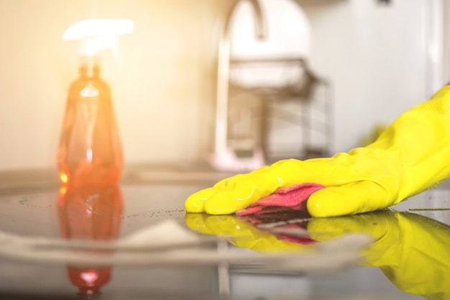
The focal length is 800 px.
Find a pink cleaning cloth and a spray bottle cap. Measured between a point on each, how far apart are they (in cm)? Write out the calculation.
Pink cleaning cloth: pixel (282, 199), depth ≈ 63.1 cm
Spray bottle cap: pixel (98, 34), depth ≈ 118.8 cm
Offset across the image ≈ 31.4 cm
Depth offset = 118.8 - 63.1 = 55.7 cm
Distance = √(offset across the image² + depth offset²) = √(31.4² + 55.7²) = 63.9 cm
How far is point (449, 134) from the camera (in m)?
0.678
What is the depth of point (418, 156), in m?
0.667
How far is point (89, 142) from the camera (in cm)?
91.8
